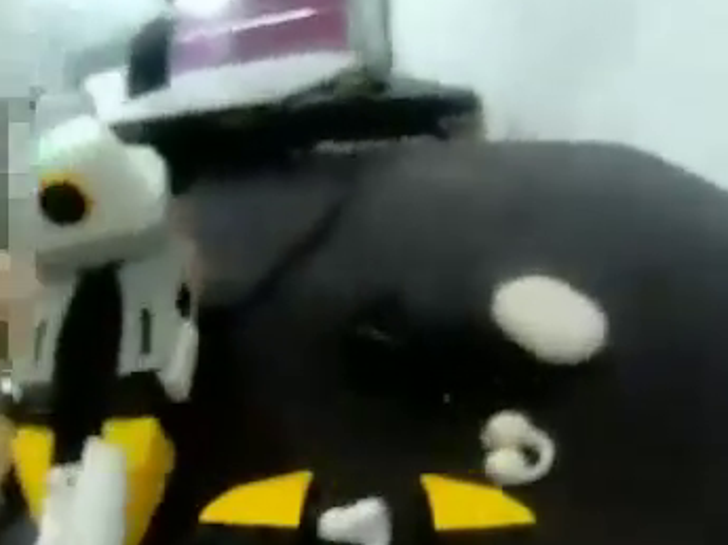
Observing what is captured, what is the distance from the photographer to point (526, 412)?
18.3 cm

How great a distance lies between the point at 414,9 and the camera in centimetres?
156.0

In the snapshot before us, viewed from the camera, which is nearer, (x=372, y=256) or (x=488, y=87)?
(x=372, y=256)

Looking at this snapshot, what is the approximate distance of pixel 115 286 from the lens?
0.613 ft

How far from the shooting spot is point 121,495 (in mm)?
110

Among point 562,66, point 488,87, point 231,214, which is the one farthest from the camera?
point 488,87

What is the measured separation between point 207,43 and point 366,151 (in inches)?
14.65

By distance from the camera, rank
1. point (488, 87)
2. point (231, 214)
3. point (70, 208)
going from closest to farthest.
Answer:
point (70, 208) → point (231, 214) → point (488, 87)

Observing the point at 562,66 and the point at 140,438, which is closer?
the point at 140,438

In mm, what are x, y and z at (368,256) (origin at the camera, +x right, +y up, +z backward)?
(3, 12, -326)

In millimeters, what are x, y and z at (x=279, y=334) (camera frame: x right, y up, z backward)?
(-47, -35, -247)

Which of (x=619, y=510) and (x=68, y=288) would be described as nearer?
(x=619, y=510)

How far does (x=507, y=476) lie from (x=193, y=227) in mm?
353

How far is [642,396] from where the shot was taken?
0.181 metres

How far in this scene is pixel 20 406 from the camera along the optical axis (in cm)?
14.1

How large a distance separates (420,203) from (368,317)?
7.64 inches

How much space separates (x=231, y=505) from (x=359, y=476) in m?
0.089

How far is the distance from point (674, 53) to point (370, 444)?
27.79 inches

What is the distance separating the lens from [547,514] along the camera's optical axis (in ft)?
0.449

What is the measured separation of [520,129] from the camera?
1.062 m

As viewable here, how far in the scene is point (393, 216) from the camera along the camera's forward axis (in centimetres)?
39.2

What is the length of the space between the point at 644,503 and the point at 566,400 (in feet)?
0.215

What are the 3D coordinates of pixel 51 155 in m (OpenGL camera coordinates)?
(-0.131, 0.049, -0.149)
